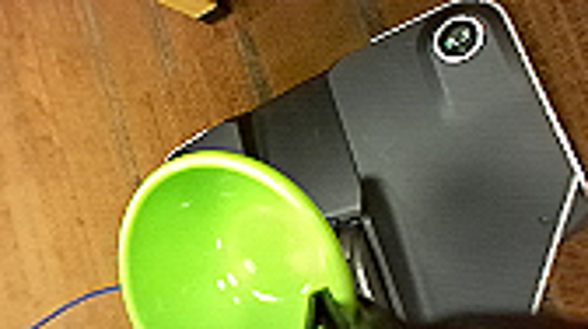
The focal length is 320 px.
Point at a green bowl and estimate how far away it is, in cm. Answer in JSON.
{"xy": [232, 253], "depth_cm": 16.6}
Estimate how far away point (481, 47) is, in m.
0.38
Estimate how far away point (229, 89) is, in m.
0.91
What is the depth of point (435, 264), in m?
0.40
